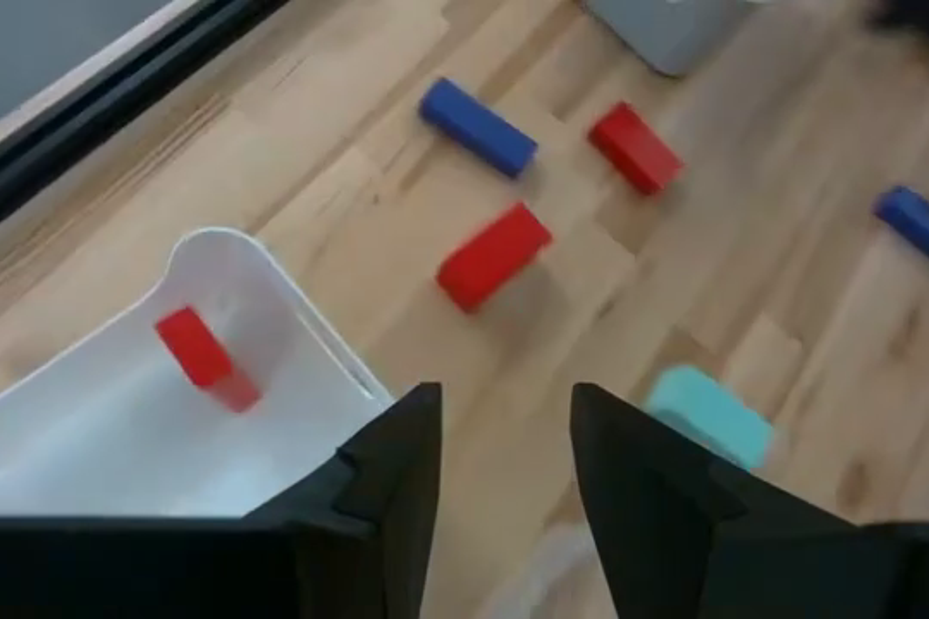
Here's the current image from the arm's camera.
### If one person said the red block at (627, 143) is left of the red bar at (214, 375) and another said the red bar is left of the red block at (627, 143), which claim would be right, the first claim or the second claim?
the second claim

### A stop to keep the teal block at (695, 406) from being dragged toward the gripper should go on which side of the teal block at (695, 406), right or left, in the camera's view?
left

### If a lamp at the camera lit two equally pale objects, which would get less light, the red bar or the red block at (627, 143)?
the red block

### Splitting the image down the middle and listing items per half, on which half's list, left or right, does the red bar appear?
left

### What sign is the teal block at (695, 406)'s horizontal offset from centre if rightward counts as positive, positive or negative?
positive

### Suppose the lens is sharp at the distance of the red bar. Is the red block at (627, 143) blurry from being behind the focus or in front of the focus?
behind the focus

